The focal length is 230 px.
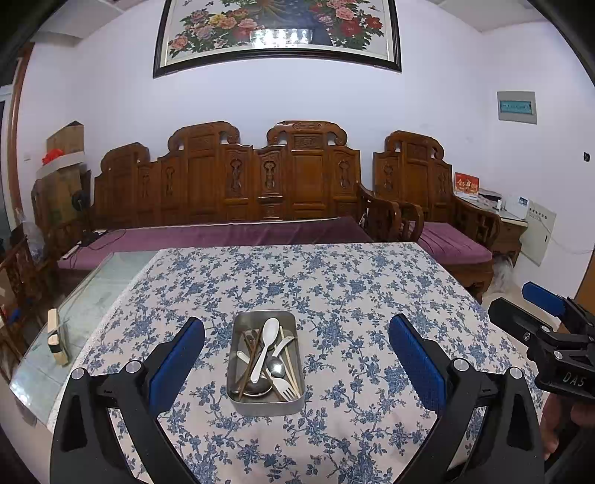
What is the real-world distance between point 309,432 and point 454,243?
127.3cm

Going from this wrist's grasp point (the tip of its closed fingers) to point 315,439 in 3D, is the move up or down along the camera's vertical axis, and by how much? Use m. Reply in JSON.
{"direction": "down", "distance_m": 0.248}

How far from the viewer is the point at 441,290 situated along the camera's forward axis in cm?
59.3

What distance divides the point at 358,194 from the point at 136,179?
1606 millimetres

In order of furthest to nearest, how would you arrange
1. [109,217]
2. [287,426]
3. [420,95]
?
[109,217] > [420,95] > [287,426]

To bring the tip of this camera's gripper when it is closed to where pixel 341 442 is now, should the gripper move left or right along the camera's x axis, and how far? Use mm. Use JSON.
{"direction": "right", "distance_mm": 68}

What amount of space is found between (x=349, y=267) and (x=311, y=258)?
13.2cm

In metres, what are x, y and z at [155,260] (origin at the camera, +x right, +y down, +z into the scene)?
(-0.534, 0.028, 0.743)

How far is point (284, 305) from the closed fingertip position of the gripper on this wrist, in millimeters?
442

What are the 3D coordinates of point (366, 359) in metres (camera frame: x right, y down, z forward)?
(0.137, 0.211, 0.406)

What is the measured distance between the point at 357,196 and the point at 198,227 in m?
1.053

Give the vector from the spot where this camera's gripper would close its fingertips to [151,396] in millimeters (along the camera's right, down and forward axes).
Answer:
(-51, 15, -74)

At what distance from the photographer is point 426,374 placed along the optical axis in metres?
0.070

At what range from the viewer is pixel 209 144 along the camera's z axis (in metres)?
1.316

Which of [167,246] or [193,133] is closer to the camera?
[167,246]

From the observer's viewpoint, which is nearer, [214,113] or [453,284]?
[453,284]

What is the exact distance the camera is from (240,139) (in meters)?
1.354

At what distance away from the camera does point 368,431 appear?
0.268 m

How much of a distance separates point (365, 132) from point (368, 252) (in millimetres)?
1016

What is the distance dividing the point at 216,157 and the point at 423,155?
4.821ft

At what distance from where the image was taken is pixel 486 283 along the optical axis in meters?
1.086

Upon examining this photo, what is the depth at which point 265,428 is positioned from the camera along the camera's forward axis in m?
0.279

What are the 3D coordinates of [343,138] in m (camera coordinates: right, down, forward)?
(0.309, -0.761, 1.358)

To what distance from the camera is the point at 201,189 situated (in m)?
1.389

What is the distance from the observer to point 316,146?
1373 millimetres

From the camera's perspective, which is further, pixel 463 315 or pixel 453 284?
pixel 453 284

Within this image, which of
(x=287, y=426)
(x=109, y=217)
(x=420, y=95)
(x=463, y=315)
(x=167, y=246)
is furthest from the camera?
(x=109, y=217)
